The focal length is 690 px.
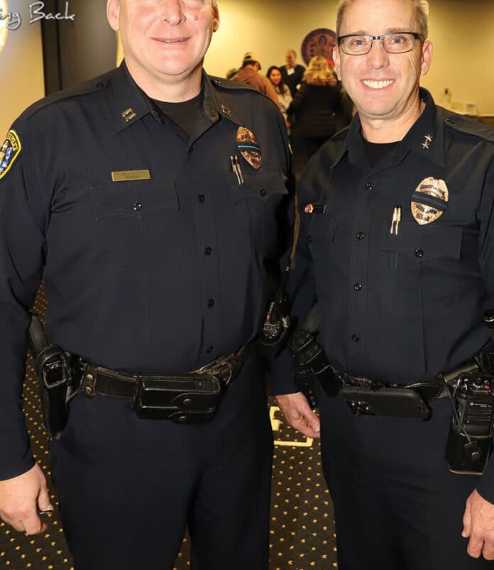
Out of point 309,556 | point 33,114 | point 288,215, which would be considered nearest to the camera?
point 33,114

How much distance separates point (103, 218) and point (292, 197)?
591mm

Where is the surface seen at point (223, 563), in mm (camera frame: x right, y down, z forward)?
(-56, 679, 1699)

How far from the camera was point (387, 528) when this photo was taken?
1680 mm

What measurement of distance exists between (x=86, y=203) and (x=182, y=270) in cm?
25

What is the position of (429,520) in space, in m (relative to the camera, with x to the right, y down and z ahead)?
(0.42, 0.54, 1.58)

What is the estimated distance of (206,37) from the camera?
150 cm

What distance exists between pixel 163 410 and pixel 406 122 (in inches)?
33.7

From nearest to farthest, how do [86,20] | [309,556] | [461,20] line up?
[309,556] < [86,20] < [461,20]

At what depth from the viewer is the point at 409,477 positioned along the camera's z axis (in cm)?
159

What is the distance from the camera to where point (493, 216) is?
4.73ft

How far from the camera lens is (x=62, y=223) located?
148cm

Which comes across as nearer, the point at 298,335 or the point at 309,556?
the point at 298,335

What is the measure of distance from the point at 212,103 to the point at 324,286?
513mm

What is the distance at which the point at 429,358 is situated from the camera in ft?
5.02

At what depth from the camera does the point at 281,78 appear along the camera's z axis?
1084 cm

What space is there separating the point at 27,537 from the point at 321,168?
1.75m

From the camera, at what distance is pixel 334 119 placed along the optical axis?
8549 millimetres

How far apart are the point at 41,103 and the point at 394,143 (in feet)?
2.64

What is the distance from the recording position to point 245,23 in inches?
554

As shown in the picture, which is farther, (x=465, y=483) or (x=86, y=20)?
(x=86, y=20)

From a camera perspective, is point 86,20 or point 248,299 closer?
point 248,299

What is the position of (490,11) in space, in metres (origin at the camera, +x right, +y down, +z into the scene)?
(5.07, -5.68, 14.02)
